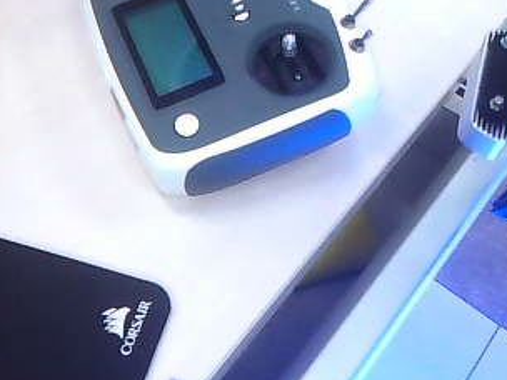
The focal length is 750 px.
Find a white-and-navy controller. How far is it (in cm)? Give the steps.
Pixel: (235, 72)
Endpoints: (116, 96), (342, 6)
Size in the image = sqrt((342 - 116)^2 + (96 - 6)^2) = 243 px
True size: about 14.6 cm
Depth = focal length * true size / size in the image = 750 * 14.6 / 243 = 45.1 cm
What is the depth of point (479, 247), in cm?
129.5
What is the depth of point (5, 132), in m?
0.463
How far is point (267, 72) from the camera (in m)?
0.434
